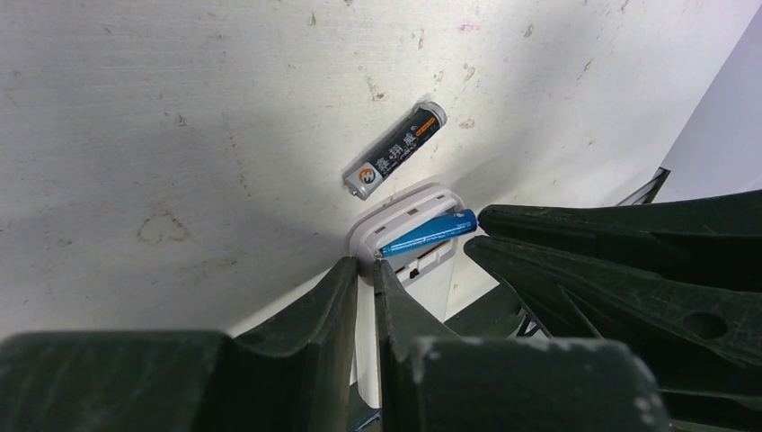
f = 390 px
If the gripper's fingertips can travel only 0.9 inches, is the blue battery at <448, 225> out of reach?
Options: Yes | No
Yes
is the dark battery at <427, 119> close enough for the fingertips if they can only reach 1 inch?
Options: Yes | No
No
